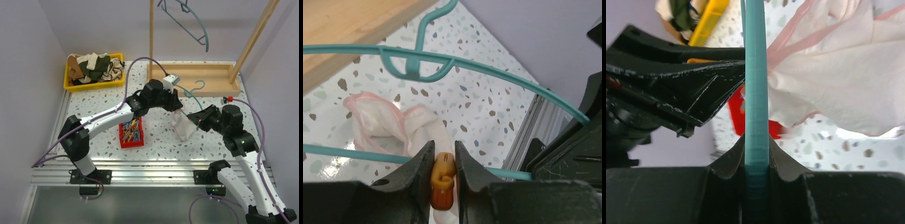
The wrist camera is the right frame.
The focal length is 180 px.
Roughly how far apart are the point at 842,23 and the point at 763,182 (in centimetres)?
28.9

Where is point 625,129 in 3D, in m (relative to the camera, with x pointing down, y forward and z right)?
(0.015, 0.192, -0.141)

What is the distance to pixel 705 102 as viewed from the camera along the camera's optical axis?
18.1 centimetres

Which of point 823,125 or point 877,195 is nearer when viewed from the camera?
point 877,195

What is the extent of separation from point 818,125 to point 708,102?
0.26 metres

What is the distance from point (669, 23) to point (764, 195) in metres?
0.73

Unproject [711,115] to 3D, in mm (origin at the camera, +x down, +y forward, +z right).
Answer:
(1, 187, -49)

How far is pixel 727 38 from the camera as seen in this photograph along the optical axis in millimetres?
592

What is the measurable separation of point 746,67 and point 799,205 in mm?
66

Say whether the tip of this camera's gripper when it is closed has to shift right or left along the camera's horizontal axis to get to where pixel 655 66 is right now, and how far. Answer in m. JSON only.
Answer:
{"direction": "left", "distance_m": 0.083}

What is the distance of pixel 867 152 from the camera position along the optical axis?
306mm

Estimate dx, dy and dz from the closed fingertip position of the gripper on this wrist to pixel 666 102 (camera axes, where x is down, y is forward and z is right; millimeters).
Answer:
(-29, 16, -82)

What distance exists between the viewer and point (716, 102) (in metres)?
0.18

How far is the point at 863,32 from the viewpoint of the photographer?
0.861ft

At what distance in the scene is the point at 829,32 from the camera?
0.29 metres

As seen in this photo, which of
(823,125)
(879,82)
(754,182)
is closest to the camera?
(754,182)

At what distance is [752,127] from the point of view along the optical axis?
8.1cm

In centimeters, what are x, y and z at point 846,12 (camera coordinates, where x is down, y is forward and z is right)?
(-15.4, 27.4, 13.2)

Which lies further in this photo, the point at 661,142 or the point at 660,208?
the point at 661,142

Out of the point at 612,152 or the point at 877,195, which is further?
the point at 612,152

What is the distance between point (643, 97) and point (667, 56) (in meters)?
0.05

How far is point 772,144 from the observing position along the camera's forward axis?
0.11 meters

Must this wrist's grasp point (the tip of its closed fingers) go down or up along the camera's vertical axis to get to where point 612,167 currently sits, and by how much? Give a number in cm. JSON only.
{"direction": "down", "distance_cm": 4.8}

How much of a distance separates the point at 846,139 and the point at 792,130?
0.13 m

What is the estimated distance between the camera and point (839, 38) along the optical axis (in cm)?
28.4

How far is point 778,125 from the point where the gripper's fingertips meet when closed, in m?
0.30

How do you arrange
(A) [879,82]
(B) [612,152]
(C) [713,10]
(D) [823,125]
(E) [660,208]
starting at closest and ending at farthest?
1. (E) [660,208]
2. (B) [612,152]
3. (A) [879,82]
4. (D) [823,125]
5. (C) [713,10]
